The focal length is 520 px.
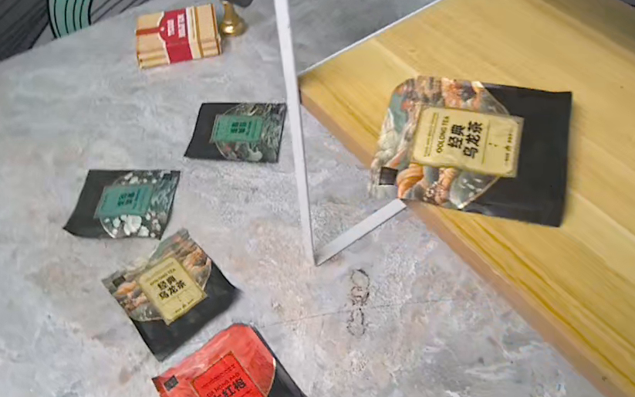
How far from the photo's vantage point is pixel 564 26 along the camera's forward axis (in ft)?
1.038

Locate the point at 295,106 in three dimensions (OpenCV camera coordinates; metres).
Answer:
(-0.013, -0.047, 0.306)

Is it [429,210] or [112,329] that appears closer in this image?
[429,210]

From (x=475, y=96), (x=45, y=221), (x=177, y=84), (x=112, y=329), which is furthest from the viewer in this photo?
(x=177, y=84)

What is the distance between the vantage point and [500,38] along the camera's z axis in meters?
0.313

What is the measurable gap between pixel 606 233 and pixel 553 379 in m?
0.164

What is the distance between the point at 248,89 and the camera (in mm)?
544

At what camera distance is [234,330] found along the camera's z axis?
1.241 feet

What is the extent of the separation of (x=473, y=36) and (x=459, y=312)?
0.179 meters

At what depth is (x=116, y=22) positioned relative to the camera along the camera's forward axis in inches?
24.93

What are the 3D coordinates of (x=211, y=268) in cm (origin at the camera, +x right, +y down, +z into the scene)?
(-8.6, 5.4, 41.5)

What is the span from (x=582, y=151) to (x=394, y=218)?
0.195 meters

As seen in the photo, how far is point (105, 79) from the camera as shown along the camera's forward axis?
1.870ft

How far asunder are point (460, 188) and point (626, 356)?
0.301ft

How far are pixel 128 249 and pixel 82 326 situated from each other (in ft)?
0.235

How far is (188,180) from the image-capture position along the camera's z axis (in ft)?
1.565

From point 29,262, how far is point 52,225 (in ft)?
0.122

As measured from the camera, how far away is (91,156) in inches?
19.76

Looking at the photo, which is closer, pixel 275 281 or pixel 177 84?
pixel 275 281

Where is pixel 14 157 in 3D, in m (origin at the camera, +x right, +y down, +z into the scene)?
(-0.297, -0.036, 0.504)

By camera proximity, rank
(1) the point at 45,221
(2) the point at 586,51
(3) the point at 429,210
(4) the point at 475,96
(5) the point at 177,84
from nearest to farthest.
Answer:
(3) the point at 429,210 → (4) the point at 475,96 → (2) the point at 586,51 → (1) the point at 45,221 → (5) the point at 177,84

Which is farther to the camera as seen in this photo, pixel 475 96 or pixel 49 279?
pixel 49 279

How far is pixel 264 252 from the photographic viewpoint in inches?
16.68
